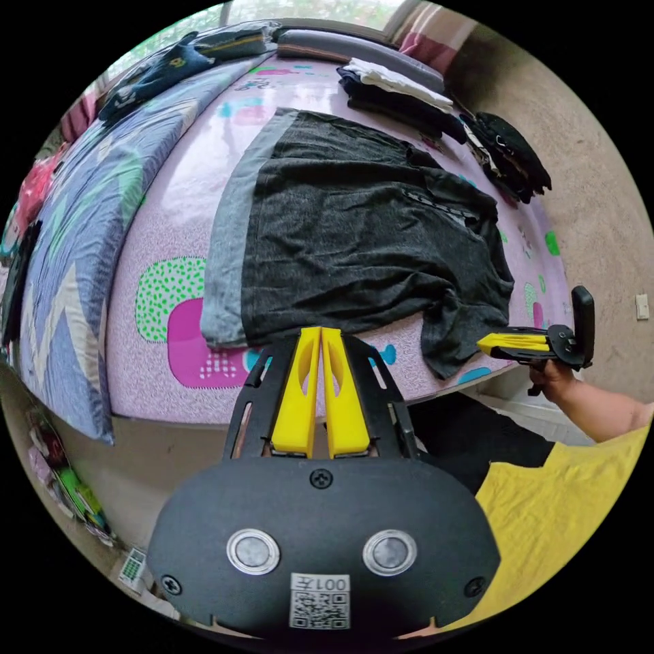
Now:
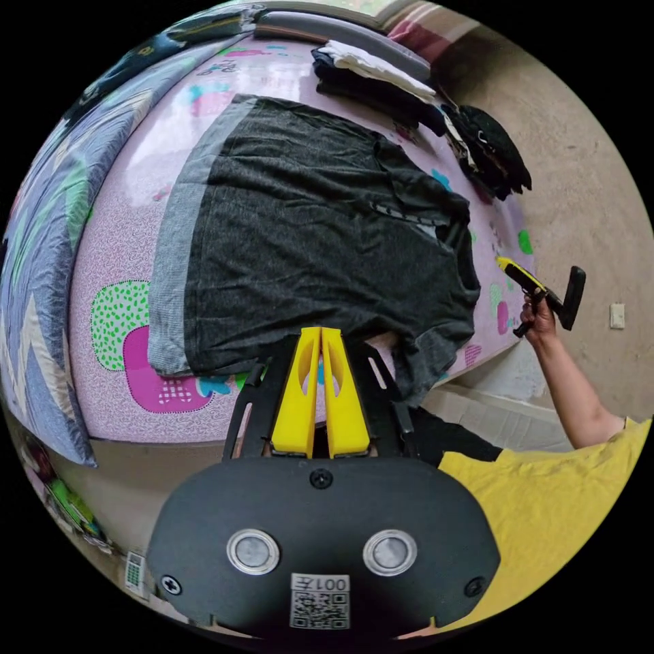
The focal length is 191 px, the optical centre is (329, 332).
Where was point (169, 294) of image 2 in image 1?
[227, 267]
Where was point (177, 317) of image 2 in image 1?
[235, 286]
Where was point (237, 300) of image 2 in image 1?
[293, 272]
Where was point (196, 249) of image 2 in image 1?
[252, 230]
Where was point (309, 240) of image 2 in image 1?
[354, 221]
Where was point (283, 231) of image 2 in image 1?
[330, 214]
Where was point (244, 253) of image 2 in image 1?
[298, 232]
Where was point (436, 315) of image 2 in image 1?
[471, 294]
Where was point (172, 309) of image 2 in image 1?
[230, 280]
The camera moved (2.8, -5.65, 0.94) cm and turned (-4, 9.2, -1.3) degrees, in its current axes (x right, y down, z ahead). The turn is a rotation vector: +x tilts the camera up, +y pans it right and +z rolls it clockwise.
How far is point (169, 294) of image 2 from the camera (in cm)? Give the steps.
Same point in image 1: (227, 267)
Lens distortion: too large to triangulate
Estimated depth ≈ 17.5 cm
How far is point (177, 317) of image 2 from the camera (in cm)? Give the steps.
Same point in image 1: (235, 286)
Lens distortion: too large to triangulate
Estimated depth ≈ 17.9 cm
